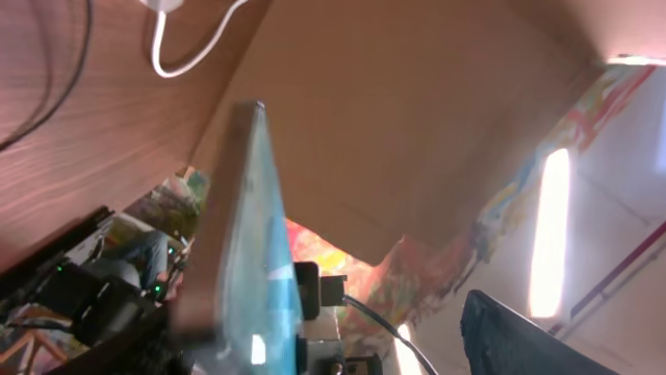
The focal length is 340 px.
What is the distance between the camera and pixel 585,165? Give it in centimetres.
Around 238 centimetres
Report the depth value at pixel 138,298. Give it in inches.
Around 18 inches
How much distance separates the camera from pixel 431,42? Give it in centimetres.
Around 80 centimetres
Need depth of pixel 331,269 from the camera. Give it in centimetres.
Around 290 centimetres
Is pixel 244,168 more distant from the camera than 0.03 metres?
Yes
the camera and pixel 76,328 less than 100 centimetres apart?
Yes
